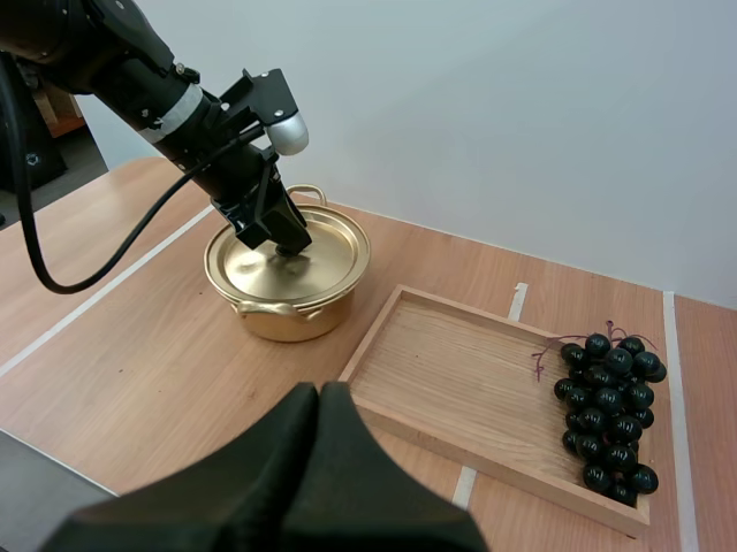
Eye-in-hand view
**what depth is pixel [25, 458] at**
370 mm or so.

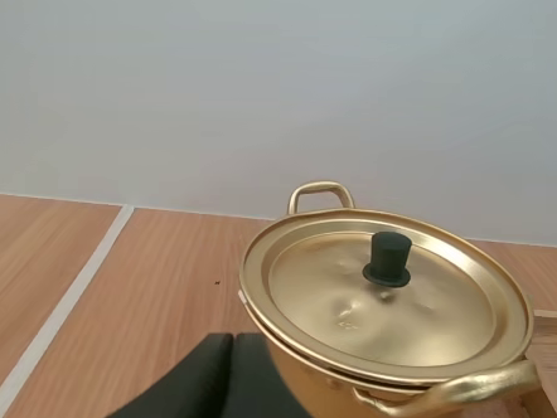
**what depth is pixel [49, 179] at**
487 mm or so.

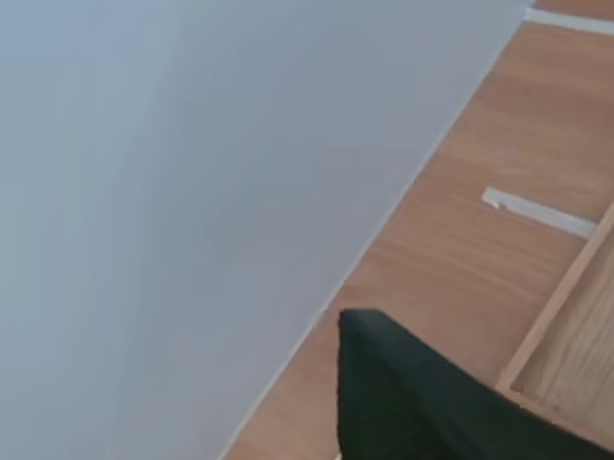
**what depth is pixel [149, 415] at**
505 mm or so.

